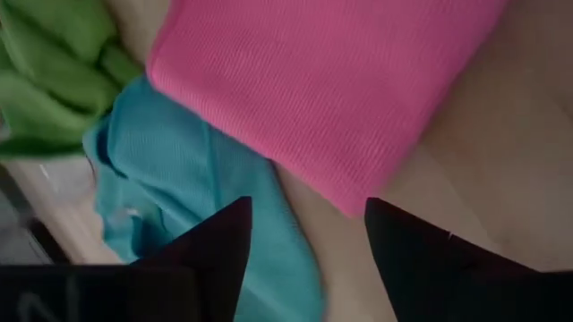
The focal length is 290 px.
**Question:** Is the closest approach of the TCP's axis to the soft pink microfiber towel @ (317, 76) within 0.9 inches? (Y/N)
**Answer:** N

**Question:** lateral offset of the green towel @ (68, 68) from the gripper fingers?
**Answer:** Close to 6.5 inches to the left.

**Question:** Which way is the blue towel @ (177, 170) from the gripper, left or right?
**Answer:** From what I can see, left.

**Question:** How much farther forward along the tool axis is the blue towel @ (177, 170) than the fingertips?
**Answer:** That'd be 3.4 inches.

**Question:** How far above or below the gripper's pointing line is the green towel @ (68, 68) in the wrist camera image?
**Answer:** The green towel @ (68, 68) is 2.0 inches up.

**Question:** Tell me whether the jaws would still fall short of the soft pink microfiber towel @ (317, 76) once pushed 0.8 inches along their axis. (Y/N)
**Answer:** Y

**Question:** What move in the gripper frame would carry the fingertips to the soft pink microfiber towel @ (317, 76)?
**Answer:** You'd move 0.1 inches to the right, 1.9 inches up and 1.5 inches forward.

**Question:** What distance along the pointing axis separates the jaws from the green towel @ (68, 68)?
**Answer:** 4.5 inches or so.

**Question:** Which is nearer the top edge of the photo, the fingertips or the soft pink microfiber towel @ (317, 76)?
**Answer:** The soft pink microfiber towel @ (317, 76) is closer to the top edge than the fingertips.

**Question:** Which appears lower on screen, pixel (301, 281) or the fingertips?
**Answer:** Pixel (301, 281) is lower in the image.

